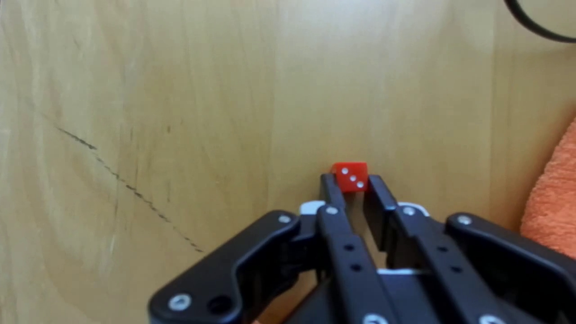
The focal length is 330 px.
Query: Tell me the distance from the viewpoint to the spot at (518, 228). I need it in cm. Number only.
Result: 18.4
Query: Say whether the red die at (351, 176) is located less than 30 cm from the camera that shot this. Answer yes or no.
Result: Yes.
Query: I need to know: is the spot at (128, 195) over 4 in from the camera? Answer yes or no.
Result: Yes.
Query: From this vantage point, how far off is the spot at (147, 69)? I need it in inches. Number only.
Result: 6.9
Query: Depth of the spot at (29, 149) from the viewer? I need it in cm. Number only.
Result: 17.0
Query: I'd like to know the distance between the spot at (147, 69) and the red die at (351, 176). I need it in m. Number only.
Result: 0.121
